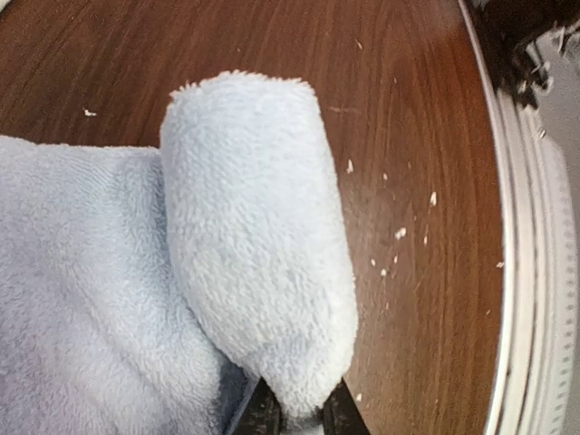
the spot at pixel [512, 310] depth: 16 cm
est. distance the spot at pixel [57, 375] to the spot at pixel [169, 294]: 6 cm
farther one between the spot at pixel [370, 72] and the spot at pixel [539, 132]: the spot at pixel [539, 132]
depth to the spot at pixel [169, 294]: 9 cm
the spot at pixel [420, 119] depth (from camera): 17 cm
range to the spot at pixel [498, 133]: 19 cm
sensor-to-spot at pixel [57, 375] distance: 8 cm
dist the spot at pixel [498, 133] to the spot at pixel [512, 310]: 13 cm
